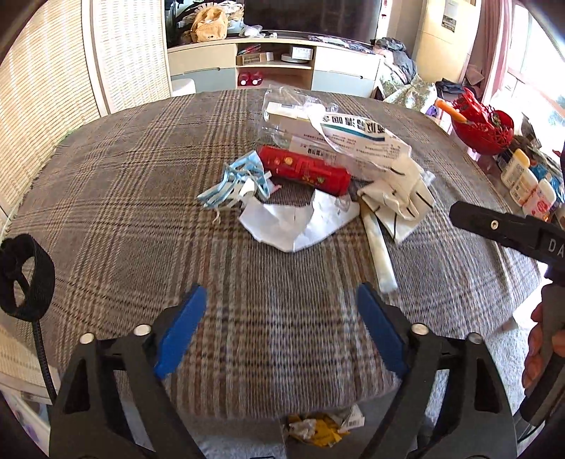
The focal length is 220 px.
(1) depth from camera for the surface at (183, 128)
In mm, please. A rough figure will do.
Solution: approximately 291mm
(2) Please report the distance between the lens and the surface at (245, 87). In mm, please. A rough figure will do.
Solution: approximately 1272mm
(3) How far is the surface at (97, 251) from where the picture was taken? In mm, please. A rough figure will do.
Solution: approximately 154mm
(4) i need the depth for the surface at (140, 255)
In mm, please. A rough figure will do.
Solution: approximately 157mm
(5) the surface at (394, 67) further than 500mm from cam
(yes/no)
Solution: yes
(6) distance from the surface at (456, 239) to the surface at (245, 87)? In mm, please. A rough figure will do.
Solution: approximately 1533mm
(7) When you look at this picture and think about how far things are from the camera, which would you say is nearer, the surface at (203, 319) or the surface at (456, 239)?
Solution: the surface at (203, 319)
